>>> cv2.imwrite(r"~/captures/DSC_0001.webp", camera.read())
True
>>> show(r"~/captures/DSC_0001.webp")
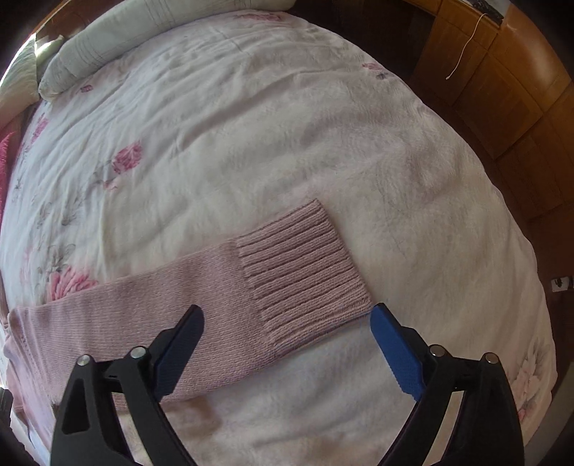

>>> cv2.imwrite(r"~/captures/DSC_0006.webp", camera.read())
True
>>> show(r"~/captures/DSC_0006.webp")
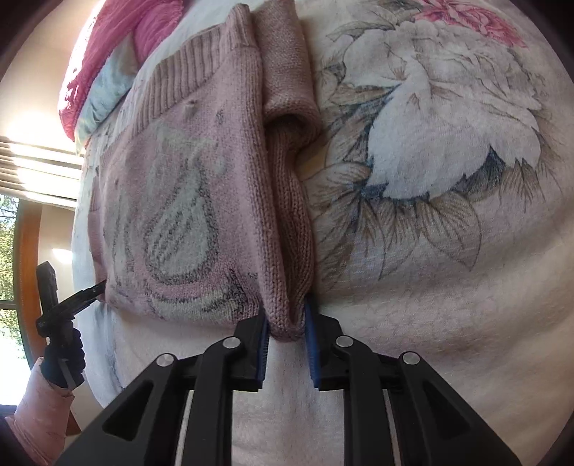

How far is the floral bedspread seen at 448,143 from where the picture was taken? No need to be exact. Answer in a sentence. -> Along the camera's viewing axis, the floral bedspread seen at 448,143 is 7 centimetres out.
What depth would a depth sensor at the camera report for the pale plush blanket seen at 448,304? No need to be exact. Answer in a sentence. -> By my estimate, the pale plush blanket seen at 448,304 is 7 centimetres from the camera.
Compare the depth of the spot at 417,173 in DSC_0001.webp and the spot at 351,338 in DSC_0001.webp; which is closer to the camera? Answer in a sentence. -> Between the spot at 351,338 in DSC_0001.webp and the spot at 417,173 in DSC_0001.webp, the nearer to the camera turns out to be the spot at 351,338 in DSC_0001.webp.
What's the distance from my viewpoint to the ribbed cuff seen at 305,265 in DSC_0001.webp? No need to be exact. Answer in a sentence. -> The camera is separated from the ribbed cuff seen at 305,265 in DSC_0001.webp by 15 centimetres.
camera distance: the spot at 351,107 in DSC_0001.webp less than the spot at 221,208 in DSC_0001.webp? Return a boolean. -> False
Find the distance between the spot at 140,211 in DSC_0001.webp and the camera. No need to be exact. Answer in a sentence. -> Relative to the camera, the spot at 140,211 in DSC_0001.webp sits at a depth of 18 centimetres.
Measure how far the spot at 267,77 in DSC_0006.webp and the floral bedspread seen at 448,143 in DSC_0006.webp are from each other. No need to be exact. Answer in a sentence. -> As the crow flies, the spot at 267,77 in DSC_0006.webp to the floral bedspread seen at 448,143 in DSC_0006.webp is 11 centimetres.
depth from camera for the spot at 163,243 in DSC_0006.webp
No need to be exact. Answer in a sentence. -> The spot at 163,243 in DSC_0006.webp lies at roughly 15 centimetres from the camera.
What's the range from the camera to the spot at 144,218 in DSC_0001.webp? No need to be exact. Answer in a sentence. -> The z-distance from the camera to the spot at 144,218 in DSC_0001.webp is 18 centimetres.
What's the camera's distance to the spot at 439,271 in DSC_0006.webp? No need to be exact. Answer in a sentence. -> The z-distance from the camera to the spot at 439,271 in DSC_0006.webp is 8 centimetres.
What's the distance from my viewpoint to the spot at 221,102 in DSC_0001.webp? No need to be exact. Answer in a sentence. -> Relative to the camera, the spot at 221,102 in DSC_0001.webp sits at a depth of 20 centimetres.
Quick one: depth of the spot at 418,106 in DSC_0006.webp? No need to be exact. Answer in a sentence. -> The z-distance from the camera to the spot at 418,106 in DSC_0006.webp is 8 centimetres.
